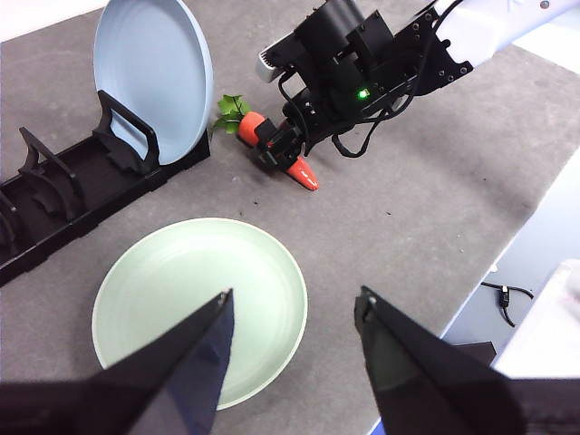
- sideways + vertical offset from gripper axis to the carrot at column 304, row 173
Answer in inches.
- Shift 0.4 in right and 2.3 in down.
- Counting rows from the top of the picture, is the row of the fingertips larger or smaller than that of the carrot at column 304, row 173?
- The row number is larger for the fingertips.
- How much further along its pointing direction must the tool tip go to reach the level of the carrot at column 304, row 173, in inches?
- 15.8 in more.
